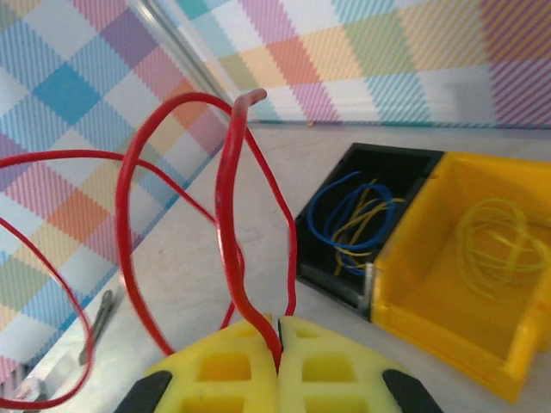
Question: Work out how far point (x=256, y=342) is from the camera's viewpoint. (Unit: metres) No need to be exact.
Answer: About 0.08 metres.

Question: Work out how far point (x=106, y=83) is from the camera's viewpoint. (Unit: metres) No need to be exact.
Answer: About 0.70 metres.

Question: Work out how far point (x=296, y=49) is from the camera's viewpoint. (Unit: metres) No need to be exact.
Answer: About 0.56 metres.

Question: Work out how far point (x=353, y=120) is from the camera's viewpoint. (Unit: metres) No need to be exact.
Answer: About 0.61 metres.

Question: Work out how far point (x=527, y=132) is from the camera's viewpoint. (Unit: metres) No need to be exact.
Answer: About 0.41 metres.

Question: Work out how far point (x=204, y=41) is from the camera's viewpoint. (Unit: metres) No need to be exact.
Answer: About 0.71 metres.

